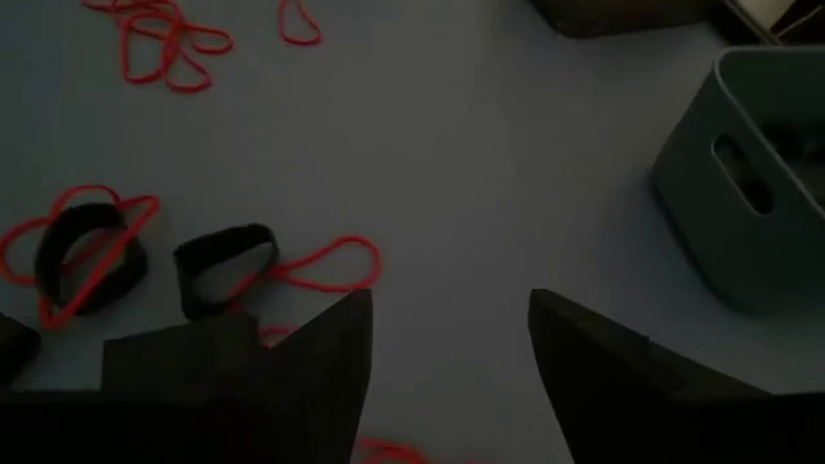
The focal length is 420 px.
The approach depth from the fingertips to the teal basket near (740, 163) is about 11.5cm.
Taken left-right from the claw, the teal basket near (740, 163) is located 15.5cm right.
